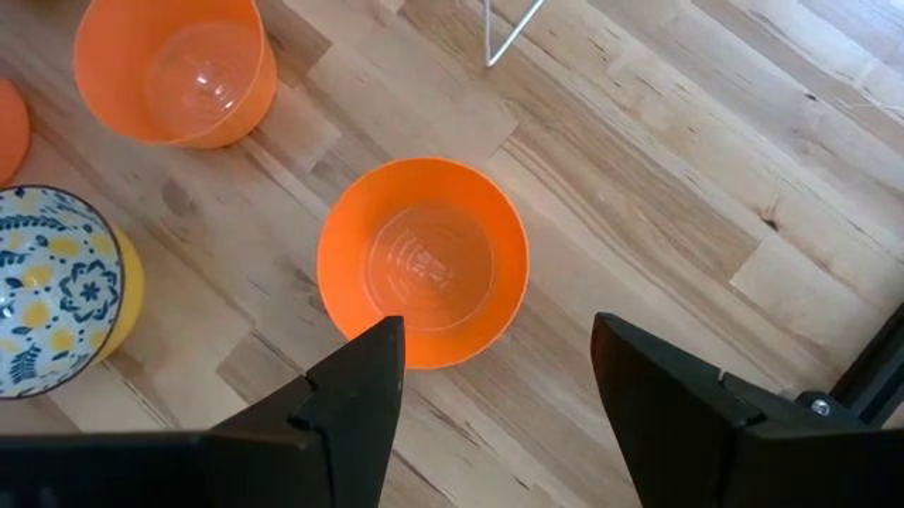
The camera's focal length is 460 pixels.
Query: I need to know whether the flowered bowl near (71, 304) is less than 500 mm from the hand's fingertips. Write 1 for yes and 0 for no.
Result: 1
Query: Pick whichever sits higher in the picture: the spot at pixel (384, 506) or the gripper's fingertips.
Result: In the picture, the gripper's fingertips appear higher than the spot at pixel (384, 506).
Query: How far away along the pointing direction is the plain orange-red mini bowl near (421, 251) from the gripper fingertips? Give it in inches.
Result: Looks like 7.3 in.
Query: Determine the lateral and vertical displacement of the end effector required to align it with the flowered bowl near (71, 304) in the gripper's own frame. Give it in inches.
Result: The gripper should go 10.8 in left and 3.2 in down.
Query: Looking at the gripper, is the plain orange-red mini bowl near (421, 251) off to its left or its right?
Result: Left!
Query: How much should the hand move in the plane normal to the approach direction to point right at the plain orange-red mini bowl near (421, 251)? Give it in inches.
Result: It's 1.5 in left and 1.9 in down.
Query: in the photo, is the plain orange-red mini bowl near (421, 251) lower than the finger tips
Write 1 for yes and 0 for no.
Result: 0.
